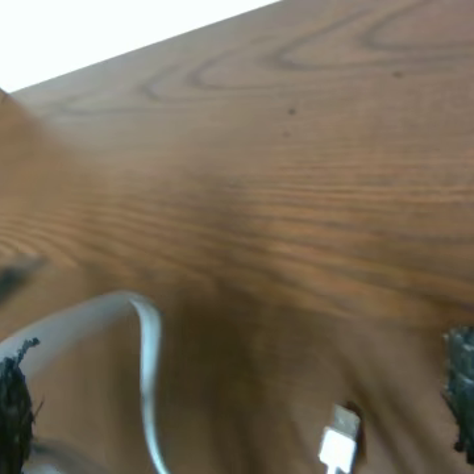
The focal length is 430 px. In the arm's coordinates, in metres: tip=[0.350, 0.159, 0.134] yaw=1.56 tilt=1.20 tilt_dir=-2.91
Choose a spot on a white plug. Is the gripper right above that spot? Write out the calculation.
White plug: pixel (339, 441)
Where the gripper would land: below the picture
Gap right in the picture ≈ -0.016 m
Gap up in the picture ≈ 0.022 m
Picture right, in the arm's axes = (cos(yaw), sin(yaw)) = (cos(1.56), sin(1.56)) = (0.011, 1.000)
Picture up, in the arm's axes = (-sin(yaw), cos(yaw)) = (-1.000, 0.011)
Move = gap right * picture right + gap up * picture up = -0.016 * (0.011, 1.000) + 0.022 * (-1.000, 0.011) = (-0.022, -0.016) m
Goal = tip + move = (0.350, 0.159) + (-0.022, -0.016) = (0.328, 0.143) m
Distance to move = sqrt((-0.022)^2 + (-0.016)^2) = 0.027 m
Lined up (within 0.02 m)? 0.027 >= 0.02, so no
